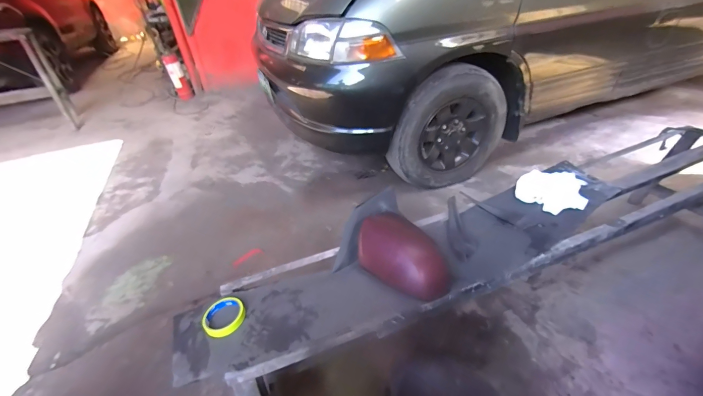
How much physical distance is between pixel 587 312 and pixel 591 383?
0.24 meters

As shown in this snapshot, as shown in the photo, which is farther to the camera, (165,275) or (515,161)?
(515,161)

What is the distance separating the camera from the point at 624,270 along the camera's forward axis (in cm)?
103.1

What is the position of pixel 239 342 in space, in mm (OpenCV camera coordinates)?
(-235, 304, 679)

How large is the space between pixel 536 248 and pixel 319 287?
1.798 feet

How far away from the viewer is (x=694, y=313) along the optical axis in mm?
927

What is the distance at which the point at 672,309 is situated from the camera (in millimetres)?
942

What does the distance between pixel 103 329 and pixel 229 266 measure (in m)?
0.48

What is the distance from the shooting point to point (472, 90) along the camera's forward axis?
1474 millimetres

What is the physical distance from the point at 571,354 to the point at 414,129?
99.3 cm

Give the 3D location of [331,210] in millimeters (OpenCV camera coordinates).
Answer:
(-106, 69, 1723)

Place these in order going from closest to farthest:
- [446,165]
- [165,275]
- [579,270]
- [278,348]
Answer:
[278,348], [579,270], [165,275], [446,165]

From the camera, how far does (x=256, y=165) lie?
2.07 metres

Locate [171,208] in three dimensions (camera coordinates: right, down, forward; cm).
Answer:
(-100.1, 6.0, 179.0)

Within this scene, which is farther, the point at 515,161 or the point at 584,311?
the point at 515,161

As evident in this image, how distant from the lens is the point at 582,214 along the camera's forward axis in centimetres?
86.8

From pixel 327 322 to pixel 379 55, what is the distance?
3.268 ft

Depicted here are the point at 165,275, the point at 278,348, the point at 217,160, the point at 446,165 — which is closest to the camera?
the point at 278,348

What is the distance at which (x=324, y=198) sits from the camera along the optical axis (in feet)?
5.85

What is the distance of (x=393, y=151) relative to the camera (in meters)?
1.50

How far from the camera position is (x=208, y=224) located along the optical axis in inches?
67.54

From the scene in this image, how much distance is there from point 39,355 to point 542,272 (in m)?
1.73

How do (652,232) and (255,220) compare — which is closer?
(652,232)
